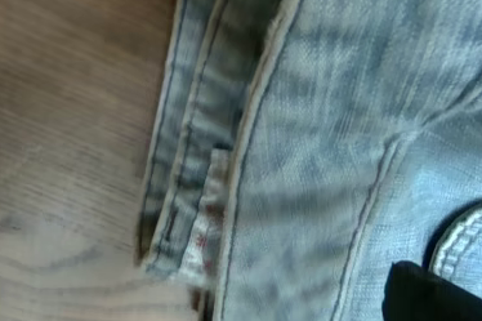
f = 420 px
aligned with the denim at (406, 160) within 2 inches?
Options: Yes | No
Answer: No
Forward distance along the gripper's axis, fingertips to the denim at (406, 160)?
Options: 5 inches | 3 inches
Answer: 3 inches
